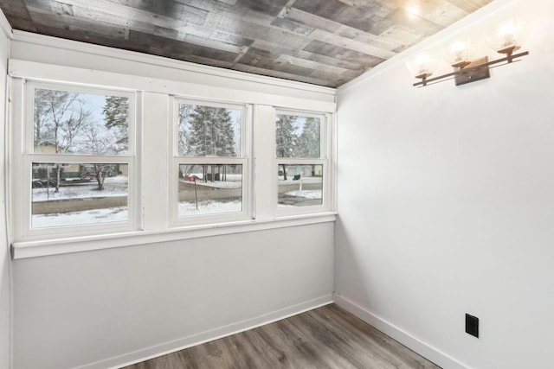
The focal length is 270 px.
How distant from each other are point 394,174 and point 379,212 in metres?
0.36

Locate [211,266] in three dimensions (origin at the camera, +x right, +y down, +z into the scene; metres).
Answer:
(-0.55, 0.69, 2.28)

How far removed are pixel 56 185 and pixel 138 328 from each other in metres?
1.17

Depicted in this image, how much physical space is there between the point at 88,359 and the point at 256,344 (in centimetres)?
118

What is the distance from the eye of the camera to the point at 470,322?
69.5 inches

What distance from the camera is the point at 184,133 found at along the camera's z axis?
7.33ft

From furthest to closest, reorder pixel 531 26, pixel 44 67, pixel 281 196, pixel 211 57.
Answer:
pixel 281 196
pixel 211 57
pixel 44 67
pixel 531 26

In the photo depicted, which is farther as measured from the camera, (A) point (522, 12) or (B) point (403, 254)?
(B) point (403, 254)

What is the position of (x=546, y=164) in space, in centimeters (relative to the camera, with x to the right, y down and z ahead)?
(141, -10, 143)

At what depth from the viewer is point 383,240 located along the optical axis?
237cm

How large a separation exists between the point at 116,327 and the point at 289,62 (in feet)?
7.84

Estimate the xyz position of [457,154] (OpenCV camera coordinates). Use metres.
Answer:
(1.20, -0.20, 1.81)

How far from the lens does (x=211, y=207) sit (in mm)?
2373

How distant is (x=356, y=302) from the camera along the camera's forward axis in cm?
266

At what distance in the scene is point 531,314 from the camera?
150 cm

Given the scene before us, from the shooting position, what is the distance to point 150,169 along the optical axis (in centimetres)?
204

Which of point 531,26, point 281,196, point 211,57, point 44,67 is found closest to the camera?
point 531,26

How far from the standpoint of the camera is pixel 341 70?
2.41 metres

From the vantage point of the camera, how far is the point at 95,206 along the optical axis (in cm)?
195

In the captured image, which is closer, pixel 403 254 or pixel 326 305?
pixel 403 254

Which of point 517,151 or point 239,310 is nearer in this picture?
point 517,151

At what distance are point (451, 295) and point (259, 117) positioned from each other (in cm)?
201

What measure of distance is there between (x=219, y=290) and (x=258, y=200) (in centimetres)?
84
